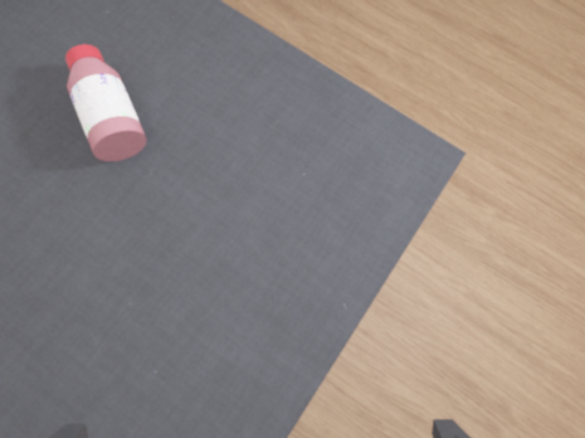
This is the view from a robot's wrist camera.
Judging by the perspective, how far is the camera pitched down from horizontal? Approx. 72°
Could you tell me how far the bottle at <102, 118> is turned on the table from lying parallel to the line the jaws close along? Approx. 65°
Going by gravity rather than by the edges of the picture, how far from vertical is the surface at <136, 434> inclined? Approx. 90°
